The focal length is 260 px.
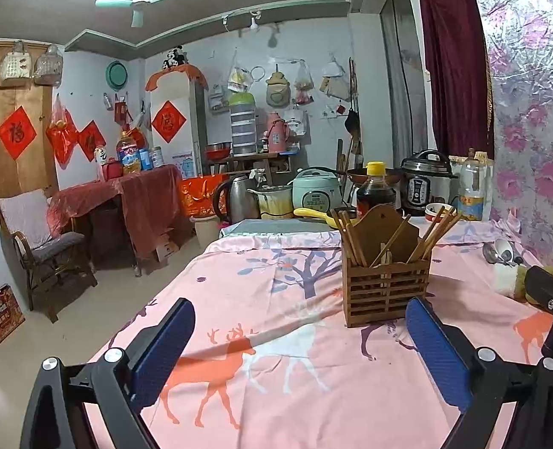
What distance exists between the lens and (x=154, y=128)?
8.000 feet

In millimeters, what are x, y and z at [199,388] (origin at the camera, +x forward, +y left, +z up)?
(311, 116, -233)

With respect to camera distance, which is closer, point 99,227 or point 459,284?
point 459,284

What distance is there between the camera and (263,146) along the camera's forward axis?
2410 millimetres

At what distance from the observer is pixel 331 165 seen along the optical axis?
260.3cm

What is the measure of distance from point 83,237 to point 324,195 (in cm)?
165.7

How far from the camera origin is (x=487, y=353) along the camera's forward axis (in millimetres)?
60

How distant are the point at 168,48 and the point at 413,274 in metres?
3.36

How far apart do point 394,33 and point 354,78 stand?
25.86 inches

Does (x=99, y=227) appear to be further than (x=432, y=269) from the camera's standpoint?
Yes

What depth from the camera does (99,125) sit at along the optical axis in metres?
2.23

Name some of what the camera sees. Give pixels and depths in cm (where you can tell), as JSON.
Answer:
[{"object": "holder", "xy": [387, 289], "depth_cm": 39.3}, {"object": "chair", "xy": [40, 243]}]

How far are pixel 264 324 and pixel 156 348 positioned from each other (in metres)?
0.39

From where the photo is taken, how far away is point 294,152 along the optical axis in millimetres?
2276

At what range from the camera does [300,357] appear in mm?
363

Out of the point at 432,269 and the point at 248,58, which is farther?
the point at 248,58

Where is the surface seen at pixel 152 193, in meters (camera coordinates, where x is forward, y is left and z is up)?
(1.861, 0.961, 0.238)

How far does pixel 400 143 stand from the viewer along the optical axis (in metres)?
2.19
